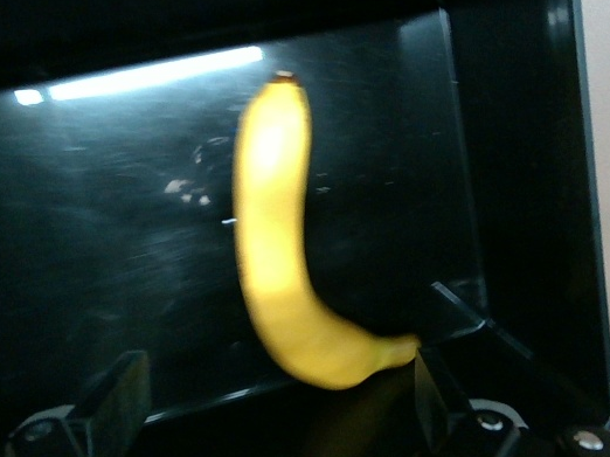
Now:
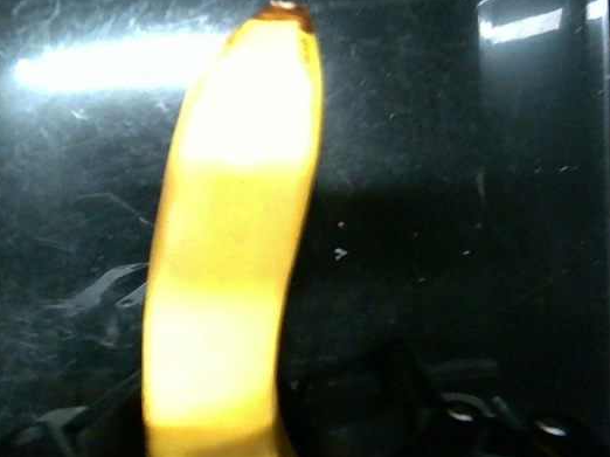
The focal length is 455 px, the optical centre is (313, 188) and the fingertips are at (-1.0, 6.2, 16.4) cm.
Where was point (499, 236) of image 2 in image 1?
[406, 172]
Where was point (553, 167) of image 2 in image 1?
[430, 133]
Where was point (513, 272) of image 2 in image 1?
[416, 191]
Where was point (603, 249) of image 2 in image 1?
[462, 174]
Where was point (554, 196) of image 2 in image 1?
[432, 148]
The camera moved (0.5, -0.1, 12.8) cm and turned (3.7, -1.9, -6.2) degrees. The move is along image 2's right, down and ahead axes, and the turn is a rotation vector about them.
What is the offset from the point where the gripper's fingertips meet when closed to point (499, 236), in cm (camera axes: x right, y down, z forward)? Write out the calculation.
In image 1: (406, 172)
Lens distortion: small
With the camera's turn undone = (406, 172) rotated by (-3.7, 1.9, 6.2) degrees = (421, 212)
Parallax in x = 421 - 499 = -78 px
Pixels from centre = 421 - 313 = 108 px
Depth = (focal length * move right - pixels from centre * move ahead) / parallax = (455 * 0.5 - 108 * 12.8) / (-78) = (227.5 - 1382.4) / (-78) = -1154.9 / (-78) = 14.8 cm
Right of the camera = (x - centre x) * depth / focal length = (499 - 313) * 14.8 / 455 = 6.1 cm
Down from the camera = (y - centre y) * depth / focal length = (236 - 188) * 14.8 / 455 = 1.6 cm
Offset = (right, down, depth) - fingertips = (6.1, 1.6, 14.8) - (-1.0, 6.2, 16.4) = (7.1, -4.6, -1.6) cm
If I closed now, would that point be between the fingertips? no
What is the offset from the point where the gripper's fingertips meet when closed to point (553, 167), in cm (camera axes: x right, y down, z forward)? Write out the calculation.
In image 1: (430, 133)
Lens distortion: small
With the camera's turn undone = (430, 133) rotated by (-3.7, 1.9, 6.2) degrees = (449, 176)
Parallax in x = 449 - 553 = -104 px
Pixels from centre = 449 - 313 = 136 px
Depth = (focal length * move right - pixels from centre * move ahead) / parallax = (455 * 0.5 - 136 * 12.8) / (-104) = (227.5 - 1740.8) / (-104) = -1513.3 / (-104) = 14.6 cm
Right of the camera = (x - centre x) * depth / focal length = (553 - 313) * 14.6 / 455 = 7.7 cm
Down from the camera = (y - centre y) * depth / focal length = (167 - 188) * 14.6 / 455 = -0.7 cm
Offset = (right, down, depth) - fingertips = (7.7, -0.7, 14.6) - (-1.0, 6.2, 16.4) = (8.7, -6.9, -1.8) cm
If I closed now, would that point be between the fingertips? no
